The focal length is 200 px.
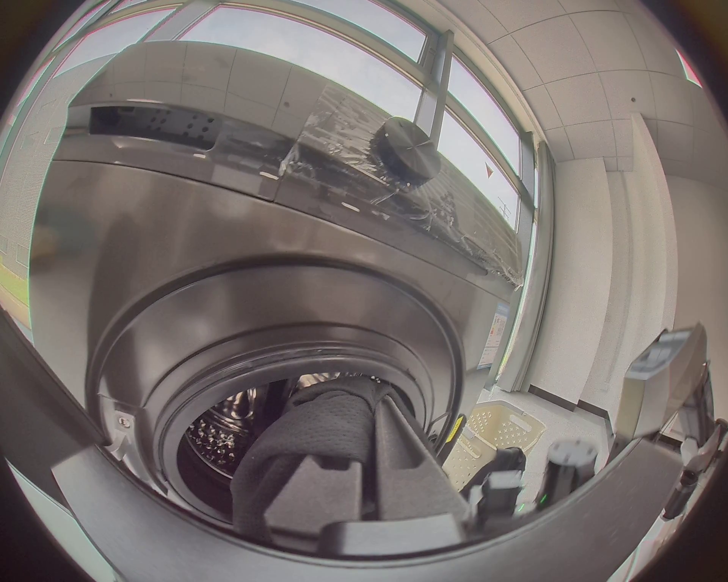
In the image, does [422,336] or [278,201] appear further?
[422,336]

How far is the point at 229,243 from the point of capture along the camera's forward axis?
9.9cm

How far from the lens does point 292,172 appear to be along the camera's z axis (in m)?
0.104

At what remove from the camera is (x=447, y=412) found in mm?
260

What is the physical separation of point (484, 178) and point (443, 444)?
175.1 cm

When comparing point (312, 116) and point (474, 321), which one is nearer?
point (312, 116)

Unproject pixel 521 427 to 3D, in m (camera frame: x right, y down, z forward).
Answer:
(0.643, 0.562, 0.560)

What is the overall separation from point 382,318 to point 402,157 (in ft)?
0.424

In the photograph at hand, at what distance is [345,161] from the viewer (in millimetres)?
113

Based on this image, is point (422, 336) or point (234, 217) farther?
point (422, 336)

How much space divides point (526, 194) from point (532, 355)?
174.1 cm

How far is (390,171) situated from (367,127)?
0.040 m

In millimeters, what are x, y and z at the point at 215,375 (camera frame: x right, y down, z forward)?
(-101, 58, 109)

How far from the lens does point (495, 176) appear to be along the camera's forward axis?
1364 mm

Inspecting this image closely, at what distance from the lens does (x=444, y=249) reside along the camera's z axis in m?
0.174

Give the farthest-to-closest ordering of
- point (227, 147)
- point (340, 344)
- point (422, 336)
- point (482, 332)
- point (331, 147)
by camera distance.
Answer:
point (482, 332)
point (422, 336)
point (340, 344)
point (331, 147)
point (227, 147)

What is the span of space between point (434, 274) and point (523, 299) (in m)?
2.126

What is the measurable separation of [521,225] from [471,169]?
966 mm

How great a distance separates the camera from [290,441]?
5.0 cm

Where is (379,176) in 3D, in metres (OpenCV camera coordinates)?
(0.012, -0.080, 0.127)

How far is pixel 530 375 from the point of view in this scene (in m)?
1.593

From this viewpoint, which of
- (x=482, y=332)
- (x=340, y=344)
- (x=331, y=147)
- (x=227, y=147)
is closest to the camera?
(x=227, y=147)

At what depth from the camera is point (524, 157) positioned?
160.0 centimetres
